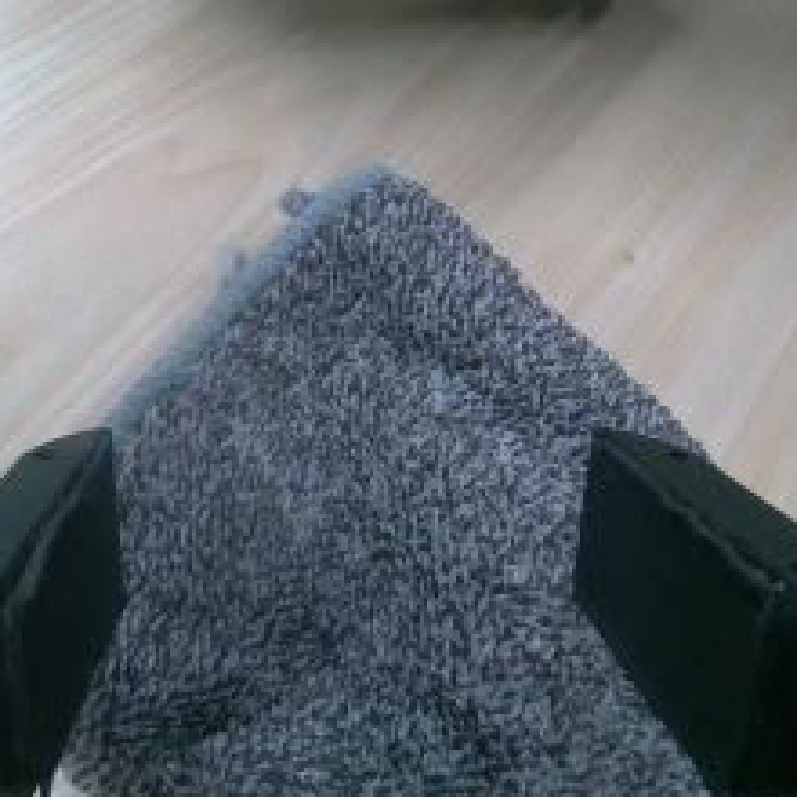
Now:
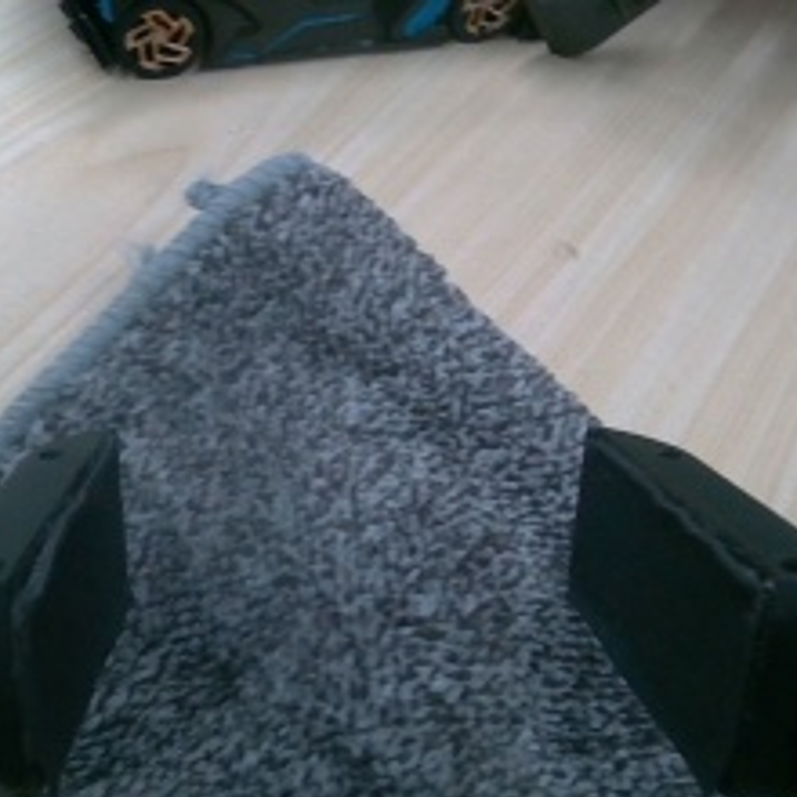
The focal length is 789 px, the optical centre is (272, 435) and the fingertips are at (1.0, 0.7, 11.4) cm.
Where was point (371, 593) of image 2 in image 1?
[466, 564]
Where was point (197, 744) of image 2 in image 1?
[303, 704]
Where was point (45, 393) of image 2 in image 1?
[158, 381]
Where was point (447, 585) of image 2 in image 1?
[537, 556]
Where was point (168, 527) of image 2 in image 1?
[272, 505]
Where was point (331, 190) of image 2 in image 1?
[413, 198]
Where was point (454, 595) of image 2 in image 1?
[544, 566]
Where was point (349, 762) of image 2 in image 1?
[452, 717]
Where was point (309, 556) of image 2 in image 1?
[406, 531]
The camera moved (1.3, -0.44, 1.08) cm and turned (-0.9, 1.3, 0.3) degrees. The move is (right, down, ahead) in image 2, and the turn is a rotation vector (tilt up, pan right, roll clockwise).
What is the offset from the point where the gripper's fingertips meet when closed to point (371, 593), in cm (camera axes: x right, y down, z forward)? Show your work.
In image 1: (466, 564)
Lens distortion: small
With the camera's turn undone = (466, 564) rotated by (0.9, -1.3, -0.3) degrees = (447, 550)
Shift in x = 447 - 371 = 76 px
Pixels from centre = 447 - 272 = 175 px
Depth = (focal length × move right - pixels from centre × move ahead) / shift = (789 × 1.3 - 175 × 1.08) / 76 = (1025.7 - 189) / 76 = 836.7 / 76 = 11.0 cm
Right of the camera = (x - centre x) × depth / focal length = (371 - 272) × 11.0 / 789 = 1.4 cm
Down from the camera = (y - centre y) × depth / focal length = (593 - 435) × 11.0 / 789 = 2.2 cm
From the fingertips = (right, down, depth) - fingertips = (1.4, 2.2, 11.0) - (1.0, 0.7, 11.4) = (0.4, 1.5, -0.4) cm
If I closed now, would that point be between the fingertips? maybe
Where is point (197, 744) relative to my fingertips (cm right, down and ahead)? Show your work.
In image 1: (303, 704)
Lens distortion: small
With the camera's turn undone = (303, 704) rotated by (0.9, -1.3, -0.3) degrees = (286, 690)
Shift in x = 286 - 197 = 89 px
Pixels from centre = 286 - 272 = 14 px
Depth = (focal length × move right - pixels from centre × move ahead) / shift = (789 × 1.3 - 14 × 1.08) / 89 = (1025.7 - 15.12) / 89 = 1010.58 / 89 = 11.4 cm
Right of the camera = (x - centre x) × depth / focal length = (197 - 272) × 11.4 / 789 = -1.1 cm
Down from the camera = (y - centre y) × depth / focal length = (744 - 435) × 11.4 / 789 = 4.5 cm
From the fingertips = (right, down, depth) - fingertips = (-1.1, 4.5, 11.4) - (1.0, 0.7, 11.4) = (-2.1, 3.8, 0.0) cm
If I closed now, would that point be between the fingertips? no
